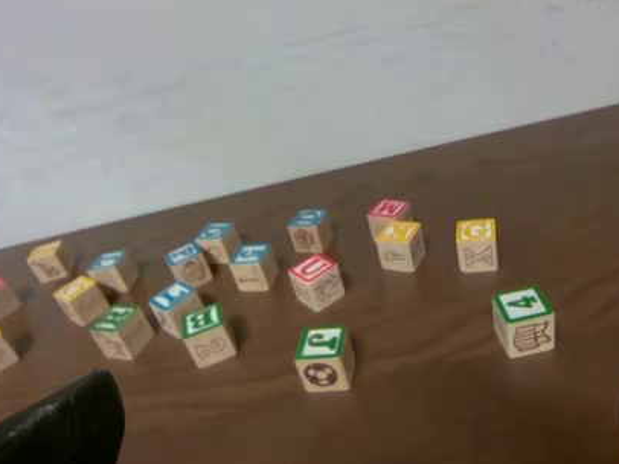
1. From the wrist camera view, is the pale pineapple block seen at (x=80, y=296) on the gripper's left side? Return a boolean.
True
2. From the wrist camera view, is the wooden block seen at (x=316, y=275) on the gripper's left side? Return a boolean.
True
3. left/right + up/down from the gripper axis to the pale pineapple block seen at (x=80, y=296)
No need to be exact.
Left 25 centimetres / down 16 centimetres.
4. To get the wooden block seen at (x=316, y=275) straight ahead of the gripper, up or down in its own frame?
Down.
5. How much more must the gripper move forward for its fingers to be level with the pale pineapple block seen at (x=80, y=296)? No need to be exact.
30 centimetres.
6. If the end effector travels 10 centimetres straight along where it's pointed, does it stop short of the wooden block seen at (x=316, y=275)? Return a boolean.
True
